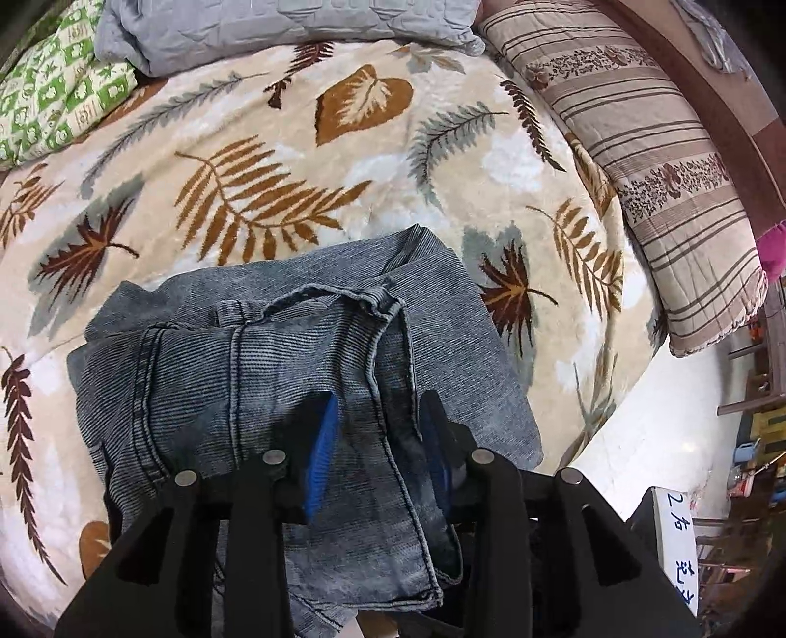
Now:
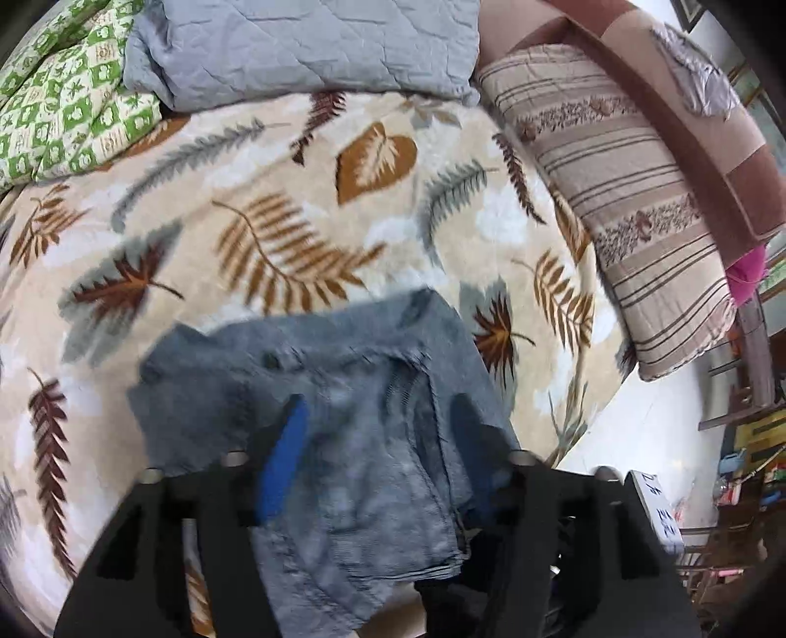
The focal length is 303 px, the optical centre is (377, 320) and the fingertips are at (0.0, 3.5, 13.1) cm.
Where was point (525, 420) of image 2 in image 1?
[546, 397]
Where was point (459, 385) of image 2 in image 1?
[458, 350]
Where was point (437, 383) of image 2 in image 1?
[426, 346]
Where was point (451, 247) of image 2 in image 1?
[452, 188]
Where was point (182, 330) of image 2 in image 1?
[126, 288]
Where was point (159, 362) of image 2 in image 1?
[100, 326]
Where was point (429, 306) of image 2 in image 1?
[420, 248]
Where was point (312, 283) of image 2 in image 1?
[279, 228]
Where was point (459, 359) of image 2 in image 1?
[459, 316]
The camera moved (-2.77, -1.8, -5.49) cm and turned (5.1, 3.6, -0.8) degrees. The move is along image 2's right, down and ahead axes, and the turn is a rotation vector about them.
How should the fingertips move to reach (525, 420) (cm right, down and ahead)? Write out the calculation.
In image 1: (546, 397)
Lens distortion: too large to triangulate
Estimated depth ~ 27.5 cm
Right of the camera ~ 15.4 cm
Down from the camera ~ 10.4 cm
Offset = (right, down, depth) - fingertips = (15.4, 10.4, 27.5) - (0.0, 3.5, 13.1) = (15.4, 6.9, 14.4) cm
Between the fingers? no
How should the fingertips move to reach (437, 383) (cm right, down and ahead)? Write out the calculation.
In image 1: (426, 346)
Lens distortion: small
Corrected for the turn = (426, 346) rotated by (-5.1, -3.6, 0.8) degrees = (407, 374)
Disparity in x = 407 - 437 = -30 px
Pixels from centre = 407 - 377 = 30 px
Depth = (focal length * move right - pixels from centre * move ahead) / disparity = (303 * (-2.77) - 30 * (-5.49)) / (-30) = (-839.31 - (-164.7)) / (-30) = -674.61 / (-30) = 22.5 cm
Right of the camera ~ 4.6 cm
Down from the camera ~ 4.8 cm
Offset = (right, down, depth) - fingertips = (4.6, 4.8, 22.5) - (0.0, 3.5, 13.1) = (4.6, 1.3, 9.4) cm
Between the fingers? no
